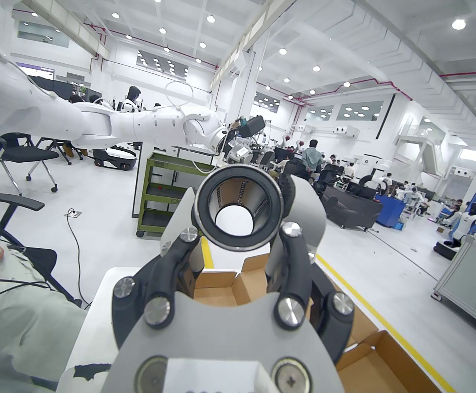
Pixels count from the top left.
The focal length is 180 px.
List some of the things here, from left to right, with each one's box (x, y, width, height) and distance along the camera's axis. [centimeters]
1. green metal tool cart: [136, 152, 78, 85]; 178.5 cm
2. open cardboard box: [194, 254, 246, 139]; 29.6 cm
3. black office chair: [313, 169, 23, 28]; 377.0 cm

